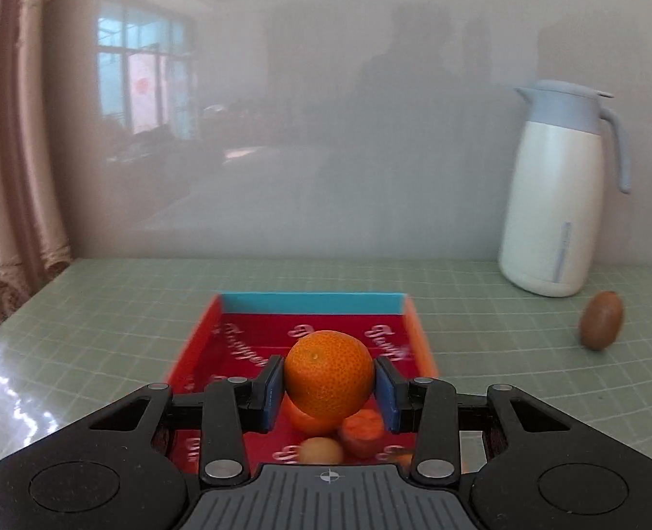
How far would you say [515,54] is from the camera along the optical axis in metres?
0.39

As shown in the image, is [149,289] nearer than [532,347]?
No

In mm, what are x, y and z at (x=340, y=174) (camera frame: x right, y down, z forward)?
(19, -124, 489)

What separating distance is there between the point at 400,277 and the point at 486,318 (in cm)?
12.5

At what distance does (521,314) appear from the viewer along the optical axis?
0.37 m

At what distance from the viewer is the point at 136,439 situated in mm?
64

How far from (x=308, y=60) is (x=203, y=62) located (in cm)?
15.3

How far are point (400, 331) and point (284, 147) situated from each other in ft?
1.00

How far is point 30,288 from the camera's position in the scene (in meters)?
0.49

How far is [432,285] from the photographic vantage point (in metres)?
0.43

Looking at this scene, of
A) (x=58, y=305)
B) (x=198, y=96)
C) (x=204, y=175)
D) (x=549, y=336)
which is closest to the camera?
(x=549, y=336)

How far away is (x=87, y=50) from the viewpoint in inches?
16.97

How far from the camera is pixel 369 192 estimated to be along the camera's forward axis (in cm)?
49.4

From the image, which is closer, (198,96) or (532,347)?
(532,347)

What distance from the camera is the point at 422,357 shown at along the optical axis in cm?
23.9

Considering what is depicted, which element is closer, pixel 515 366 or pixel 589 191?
pixel 515 366

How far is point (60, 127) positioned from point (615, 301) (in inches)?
33.17

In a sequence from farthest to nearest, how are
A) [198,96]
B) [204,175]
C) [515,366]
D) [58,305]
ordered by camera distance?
[204,175], [198,96], [58,305], [515,366]

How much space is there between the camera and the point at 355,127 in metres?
0.46

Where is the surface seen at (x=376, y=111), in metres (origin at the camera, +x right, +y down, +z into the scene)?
(0.067, -0.205, 0.450)

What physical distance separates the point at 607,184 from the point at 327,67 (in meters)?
0.46

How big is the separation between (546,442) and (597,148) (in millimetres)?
418

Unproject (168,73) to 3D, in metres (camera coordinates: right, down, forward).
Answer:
(-0.233, -0.287, 0.448)
